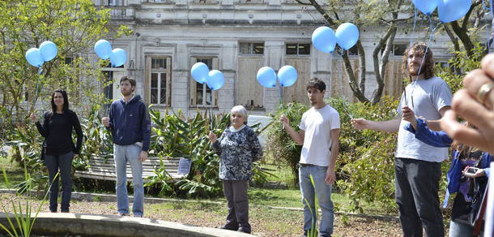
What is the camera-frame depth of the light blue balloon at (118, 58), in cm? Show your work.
Edge pixels: (117, 48), (117, 66)
Physical span across the view: about 29.3 cm
Span in the image = 66 - 48 = 18 px
Focal length: about 430 px
Distance = focal length * physical span / span in the image = 430 * 29.3 / 18 = 699.9 cm
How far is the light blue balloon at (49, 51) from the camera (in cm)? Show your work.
Edge pixels: (47, 40), (47, 61)
Physical span across the view: about 30.5 cm
Span in the image = 61 - 40 = 21 px
Distance = focal length * physical span / span in the image = 430 * 30.5 / 21 = 624.5 cm
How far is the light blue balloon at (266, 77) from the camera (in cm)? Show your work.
Edge pixels: (266, 66), (266, 87)
Physical span across the view: about 28.4 cm
Span in the image = 87 - 66 = 21 px
Distance = focal length * physical span / span in the image = 430 * 28.4 / 21 = 581.5 cm
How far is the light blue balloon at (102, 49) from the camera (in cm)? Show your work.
Edge pixels: (102, 39), (102, 59)
Physical span across the view: about 29.9 cm
Span in the image = 59 - 39 = 20 px
Distance = focal length * physical span / span in the image = 430 * 29.9 / 20 = 642.9 cm
